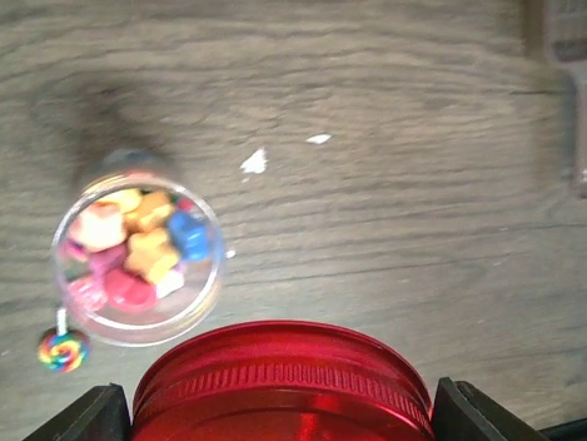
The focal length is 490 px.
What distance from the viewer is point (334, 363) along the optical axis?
3.27 inches

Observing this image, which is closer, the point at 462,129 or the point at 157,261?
the point at 157,261

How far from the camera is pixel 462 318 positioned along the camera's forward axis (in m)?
0.39

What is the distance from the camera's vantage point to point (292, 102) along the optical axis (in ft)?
0.99

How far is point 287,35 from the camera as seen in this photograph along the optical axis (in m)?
0.29

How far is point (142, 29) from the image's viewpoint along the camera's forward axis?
26.5 centimetres

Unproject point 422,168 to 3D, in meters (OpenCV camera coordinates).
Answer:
(0.090, -0.036, 0.345)

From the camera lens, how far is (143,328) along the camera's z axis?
0.691ft

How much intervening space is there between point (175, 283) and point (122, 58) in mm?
131

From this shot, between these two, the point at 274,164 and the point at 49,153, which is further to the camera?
the point at 274,164

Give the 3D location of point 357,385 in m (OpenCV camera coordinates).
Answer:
(0.011, 0.027, 0.081)

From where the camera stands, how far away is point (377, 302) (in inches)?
14.09

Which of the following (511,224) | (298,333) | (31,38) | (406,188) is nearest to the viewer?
(298,333)

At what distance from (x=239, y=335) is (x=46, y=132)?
8.77 inches

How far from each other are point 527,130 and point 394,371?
33.2 cm

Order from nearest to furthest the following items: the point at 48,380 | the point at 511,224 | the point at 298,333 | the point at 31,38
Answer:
the point at 298,333
the point at 31,38
the point at 48,380
the point at 511,224

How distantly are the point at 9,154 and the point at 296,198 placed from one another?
166 mm

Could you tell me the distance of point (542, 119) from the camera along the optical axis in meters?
0.37

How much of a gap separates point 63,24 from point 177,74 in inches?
2.46

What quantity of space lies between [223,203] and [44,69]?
121mm

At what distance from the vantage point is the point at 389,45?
316 millimetres

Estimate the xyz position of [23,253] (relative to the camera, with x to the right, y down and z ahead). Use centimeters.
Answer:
(-15.2, 1.9, 26.9)
